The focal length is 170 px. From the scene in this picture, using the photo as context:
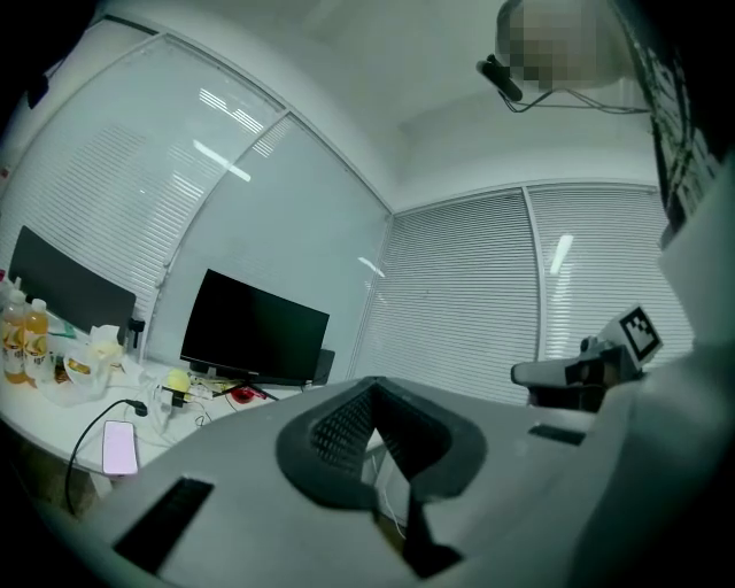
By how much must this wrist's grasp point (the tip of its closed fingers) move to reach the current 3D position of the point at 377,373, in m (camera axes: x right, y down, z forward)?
(0.050, 0.513, 1.057)

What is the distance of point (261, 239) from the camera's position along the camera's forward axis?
0.807 metres

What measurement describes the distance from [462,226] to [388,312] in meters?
0.857

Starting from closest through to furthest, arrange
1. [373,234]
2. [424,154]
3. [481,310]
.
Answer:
[481,310]
[373,234]
[424,154]

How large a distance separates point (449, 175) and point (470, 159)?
0.289m

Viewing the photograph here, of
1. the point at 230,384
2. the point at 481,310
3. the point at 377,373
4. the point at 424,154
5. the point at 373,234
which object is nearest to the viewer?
the point at 230,384

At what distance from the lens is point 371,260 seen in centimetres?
147.5

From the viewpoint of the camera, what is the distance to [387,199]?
161.4 cm

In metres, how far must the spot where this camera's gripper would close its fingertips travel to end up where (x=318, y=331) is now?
0.830

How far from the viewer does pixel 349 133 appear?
3.974 ft

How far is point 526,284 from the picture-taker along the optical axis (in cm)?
77.8

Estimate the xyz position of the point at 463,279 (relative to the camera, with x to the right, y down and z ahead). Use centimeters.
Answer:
(60.5, -9.4, 103.2)

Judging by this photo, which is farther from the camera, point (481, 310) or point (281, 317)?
point (481, 310)

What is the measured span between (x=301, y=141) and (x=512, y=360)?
1.833 m

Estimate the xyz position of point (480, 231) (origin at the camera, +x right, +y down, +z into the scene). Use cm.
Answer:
(77.9, -44.0, 105.4)

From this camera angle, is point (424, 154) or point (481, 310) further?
point (424, 154)

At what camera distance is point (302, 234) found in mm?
988

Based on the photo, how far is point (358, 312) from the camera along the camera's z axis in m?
1.375

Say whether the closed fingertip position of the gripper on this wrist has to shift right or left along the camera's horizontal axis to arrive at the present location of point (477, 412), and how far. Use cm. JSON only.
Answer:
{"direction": "right", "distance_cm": 3.6}

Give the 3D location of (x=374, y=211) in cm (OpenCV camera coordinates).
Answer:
(5.4, -75.5, 149.9)

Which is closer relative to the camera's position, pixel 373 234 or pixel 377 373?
pixel 377 373

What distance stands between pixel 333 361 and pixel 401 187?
6.093 feet

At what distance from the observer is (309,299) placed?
1.041 m

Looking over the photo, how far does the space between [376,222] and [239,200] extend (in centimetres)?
110.6

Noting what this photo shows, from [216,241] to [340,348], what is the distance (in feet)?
3.327

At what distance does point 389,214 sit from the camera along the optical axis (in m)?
1.651

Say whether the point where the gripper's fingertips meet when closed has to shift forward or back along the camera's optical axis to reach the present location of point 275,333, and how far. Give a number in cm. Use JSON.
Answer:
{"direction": "forward", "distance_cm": 60.5}
